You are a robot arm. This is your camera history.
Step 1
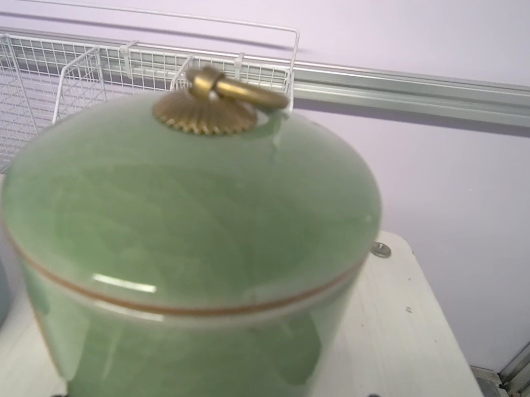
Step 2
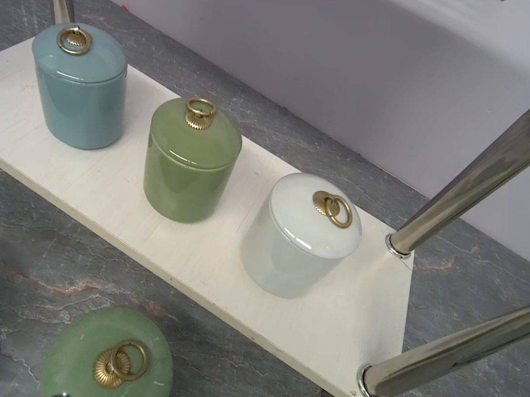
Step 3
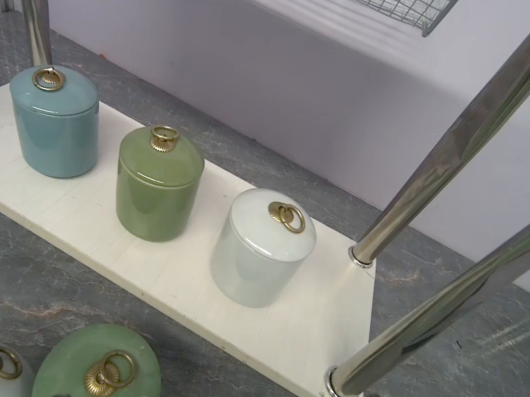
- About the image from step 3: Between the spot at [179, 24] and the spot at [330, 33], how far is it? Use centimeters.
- My estimate is 25.1 cm.
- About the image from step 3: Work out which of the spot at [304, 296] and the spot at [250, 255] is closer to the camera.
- The spot at [250, 255].
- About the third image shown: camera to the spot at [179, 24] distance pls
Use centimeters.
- 57.9 cm or so.
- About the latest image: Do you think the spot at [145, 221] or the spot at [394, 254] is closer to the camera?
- The spot at [145, 221], I think.
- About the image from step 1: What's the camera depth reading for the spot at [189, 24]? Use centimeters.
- 35.2 cm from the camera.
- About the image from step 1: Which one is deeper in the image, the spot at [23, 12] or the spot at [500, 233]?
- The spot at [500, 233] is farther.
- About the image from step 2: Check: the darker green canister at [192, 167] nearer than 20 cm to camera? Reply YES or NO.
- NO
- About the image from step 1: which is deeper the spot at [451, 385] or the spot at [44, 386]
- The spot at [451, 385] is further away.
